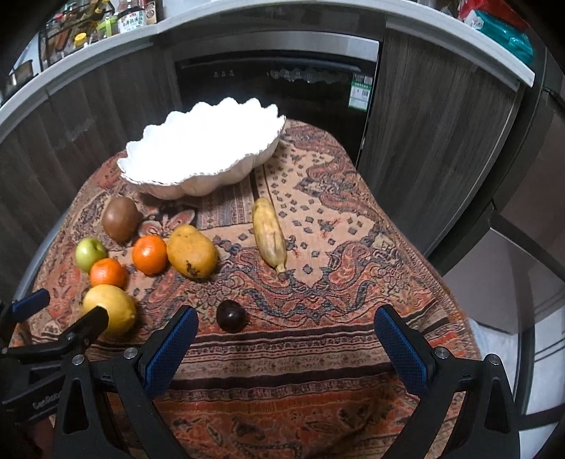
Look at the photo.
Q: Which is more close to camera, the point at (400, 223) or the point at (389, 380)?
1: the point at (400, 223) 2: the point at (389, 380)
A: 2: the point at (389, 380)
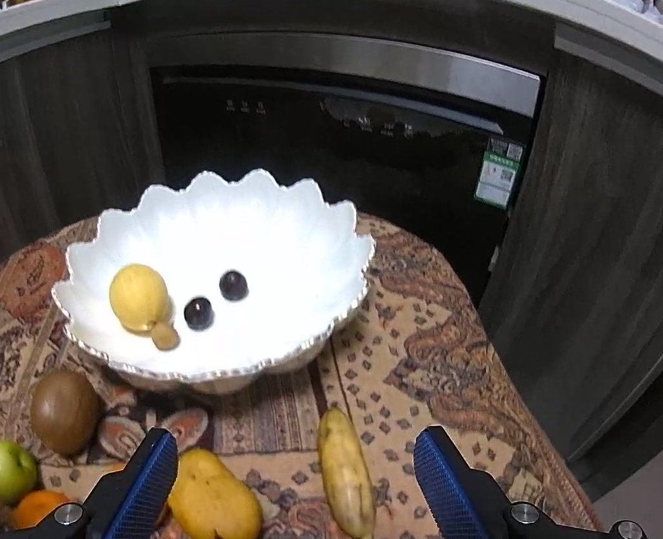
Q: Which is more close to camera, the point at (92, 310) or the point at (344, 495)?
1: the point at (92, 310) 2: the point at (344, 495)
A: 2: the point at (344, 495)
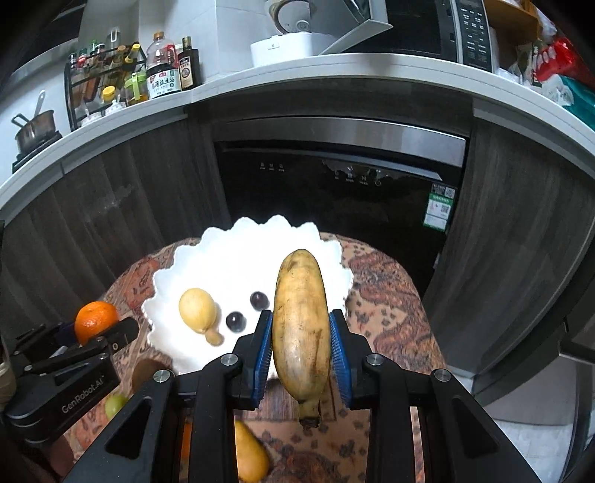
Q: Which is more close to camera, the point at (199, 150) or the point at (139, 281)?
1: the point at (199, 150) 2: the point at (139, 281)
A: 2: the point at (139, 281)
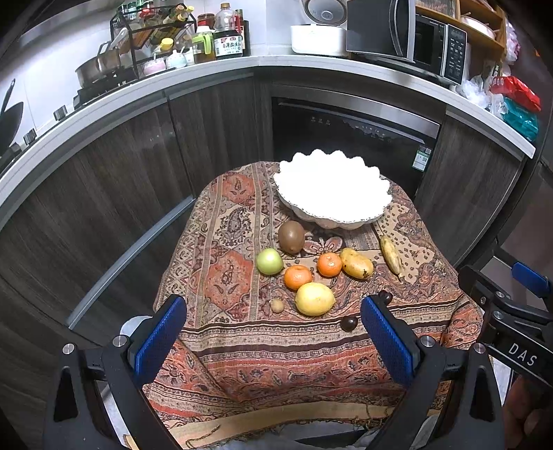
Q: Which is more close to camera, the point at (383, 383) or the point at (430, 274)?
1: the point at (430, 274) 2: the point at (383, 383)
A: 2: the point at (383, 383)
